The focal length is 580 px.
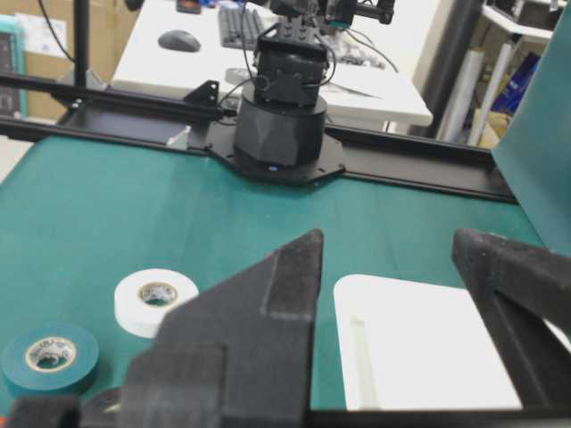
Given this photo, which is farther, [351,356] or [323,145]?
[323,145]

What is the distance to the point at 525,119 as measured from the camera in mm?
924

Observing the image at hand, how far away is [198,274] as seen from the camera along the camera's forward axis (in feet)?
1.988

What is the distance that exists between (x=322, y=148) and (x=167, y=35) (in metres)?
0.843

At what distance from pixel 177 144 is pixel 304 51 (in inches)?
9.04

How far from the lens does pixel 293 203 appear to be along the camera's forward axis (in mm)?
772

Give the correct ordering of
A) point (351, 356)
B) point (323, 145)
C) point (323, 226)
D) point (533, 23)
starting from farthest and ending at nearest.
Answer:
point (533, 23) → point (323, 145) → point (323, 226) → point (351, 356)

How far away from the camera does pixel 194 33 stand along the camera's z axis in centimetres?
173.6

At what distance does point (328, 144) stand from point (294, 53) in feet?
0.601

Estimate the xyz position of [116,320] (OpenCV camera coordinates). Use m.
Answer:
(-0.151, 0.089, 0.528)

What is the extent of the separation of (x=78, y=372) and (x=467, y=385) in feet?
1.104

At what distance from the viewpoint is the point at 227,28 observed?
1.807m

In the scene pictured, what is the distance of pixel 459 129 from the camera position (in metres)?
3.090

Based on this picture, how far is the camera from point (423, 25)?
9.271 ft

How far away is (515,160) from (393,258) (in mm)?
367

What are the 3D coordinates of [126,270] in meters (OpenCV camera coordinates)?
(-0.159, 0.049, 0.592)

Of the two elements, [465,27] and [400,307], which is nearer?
[400,307]

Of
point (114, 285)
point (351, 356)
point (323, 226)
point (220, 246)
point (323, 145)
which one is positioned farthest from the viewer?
point (323, 145)

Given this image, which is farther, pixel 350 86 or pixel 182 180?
pixel 350 86

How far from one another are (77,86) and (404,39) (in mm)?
2200

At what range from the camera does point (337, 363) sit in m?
0.528

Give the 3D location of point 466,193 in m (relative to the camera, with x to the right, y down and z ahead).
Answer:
(0.279, -0.045, 0.878)

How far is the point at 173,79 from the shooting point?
1.359 metres
